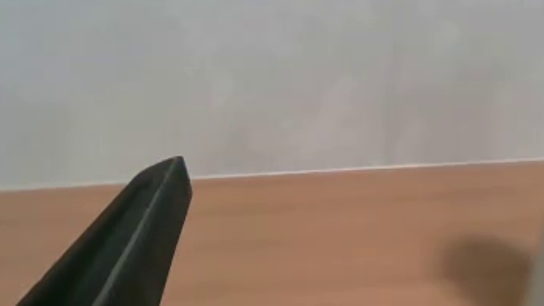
Query: Can you tell how far the spot at pixel 30,44 is from the camera? [centimeters] Answer in JSON.
Result: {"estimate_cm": 90}
Query: How far away from the viewer does the spot at pixel 89,199 sit? [centimeters] Answer in JSON.
Result: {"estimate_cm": 95}
Query: am i right that the spot at pixel 454,205 is further from camera than the spot at pixel 348,135
Answer in JSON.
Result: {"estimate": false}
Query: Judging from the image, how far is the spot at pixel 343,185 from the spot at pixel 392,213? [centimeters] Answer in JSON.
Result: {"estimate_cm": 13}
